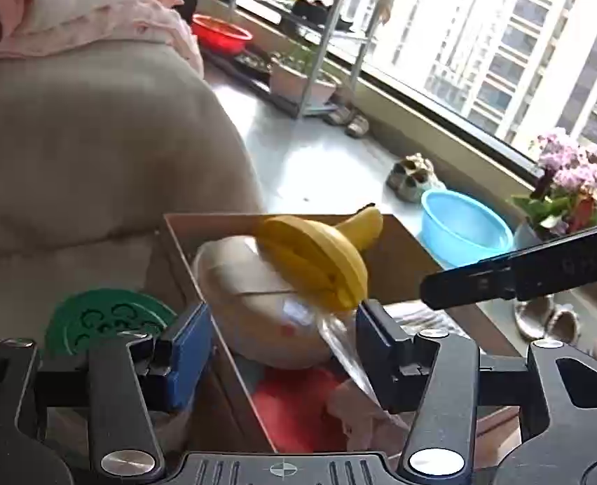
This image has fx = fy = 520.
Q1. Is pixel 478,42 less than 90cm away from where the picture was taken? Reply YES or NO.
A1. NO.

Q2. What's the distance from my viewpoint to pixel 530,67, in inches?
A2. 77.6in.

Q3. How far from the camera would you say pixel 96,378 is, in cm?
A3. 8.3cm.

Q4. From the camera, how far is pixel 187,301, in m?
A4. 0.286m.

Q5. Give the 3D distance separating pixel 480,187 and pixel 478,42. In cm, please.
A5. 65.3cm.

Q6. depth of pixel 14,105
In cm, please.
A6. 27.4cm.

